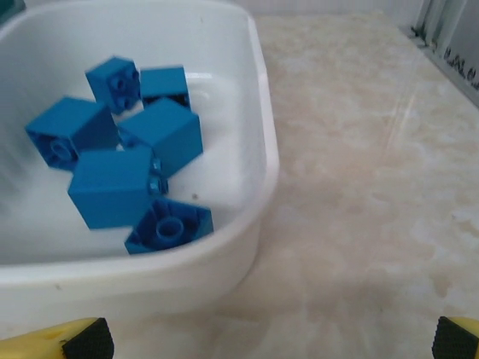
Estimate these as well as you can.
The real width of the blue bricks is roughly 0.040 m.
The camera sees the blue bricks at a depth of 0.179 m.
